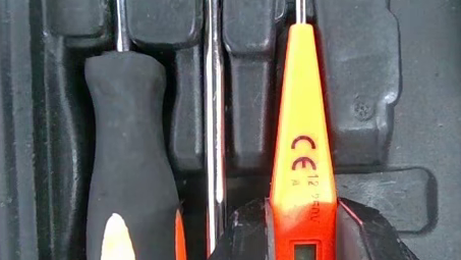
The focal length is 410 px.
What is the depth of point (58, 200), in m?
0.10
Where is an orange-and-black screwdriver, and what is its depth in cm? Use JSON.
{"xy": [302, 199], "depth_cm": 9.2}
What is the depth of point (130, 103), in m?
0.10
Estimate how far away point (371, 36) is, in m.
0.10
